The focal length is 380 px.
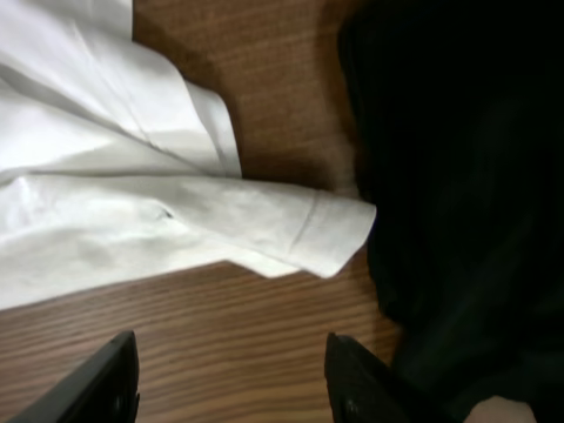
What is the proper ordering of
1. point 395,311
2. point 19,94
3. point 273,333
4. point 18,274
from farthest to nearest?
point 273,333, point 395,311, point 18,274, point 19,94

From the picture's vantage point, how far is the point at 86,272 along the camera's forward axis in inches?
6.53

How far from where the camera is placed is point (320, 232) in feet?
0.499

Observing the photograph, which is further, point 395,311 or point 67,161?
point 395,311

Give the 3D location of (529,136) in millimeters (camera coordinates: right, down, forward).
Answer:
(95, -29, 157)

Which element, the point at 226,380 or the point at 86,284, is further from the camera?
the point at 226,380

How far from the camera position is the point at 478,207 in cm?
16.3

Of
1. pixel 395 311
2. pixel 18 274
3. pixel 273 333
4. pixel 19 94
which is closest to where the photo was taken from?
pixel 19 94

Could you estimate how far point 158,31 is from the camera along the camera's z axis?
0.455 feet

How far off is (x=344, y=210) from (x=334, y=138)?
0.036m

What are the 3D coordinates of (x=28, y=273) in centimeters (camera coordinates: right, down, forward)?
(-11.7, 2.9, 16.4)

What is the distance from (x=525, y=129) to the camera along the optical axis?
0.153 meters

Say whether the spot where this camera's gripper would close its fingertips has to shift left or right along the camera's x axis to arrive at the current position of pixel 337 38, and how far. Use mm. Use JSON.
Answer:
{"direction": "right", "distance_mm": 31}

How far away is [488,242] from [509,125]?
0.053 meters

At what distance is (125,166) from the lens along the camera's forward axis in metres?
0.151

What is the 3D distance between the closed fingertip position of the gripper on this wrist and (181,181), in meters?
0.074

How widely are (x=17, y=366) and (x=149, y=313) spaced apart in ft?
0.294

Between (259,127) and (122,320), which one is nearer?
(259,127)

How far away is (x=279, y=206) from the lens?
0.148 m

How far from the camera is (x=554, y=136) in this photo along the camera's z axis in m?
0.160

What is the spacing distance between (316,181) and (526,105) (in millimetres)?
82

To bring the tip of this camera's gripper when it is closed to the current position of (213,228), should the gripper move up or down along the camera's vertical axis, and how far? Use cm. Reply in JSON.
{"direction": "up", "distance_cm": 2.8}

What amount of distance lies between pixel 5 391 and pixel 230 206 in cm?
19.9

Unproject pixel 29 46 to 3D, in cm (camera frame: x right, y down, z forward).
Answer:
(-9.1, -6.0, 12.7)

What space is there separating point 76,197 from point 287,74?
98mm

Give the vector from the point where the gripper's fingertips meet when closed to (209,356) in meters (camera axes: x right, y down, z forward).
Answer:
(-0.032, 0.052, 0.128)

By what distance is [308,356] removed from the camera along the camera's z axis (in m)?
0.233
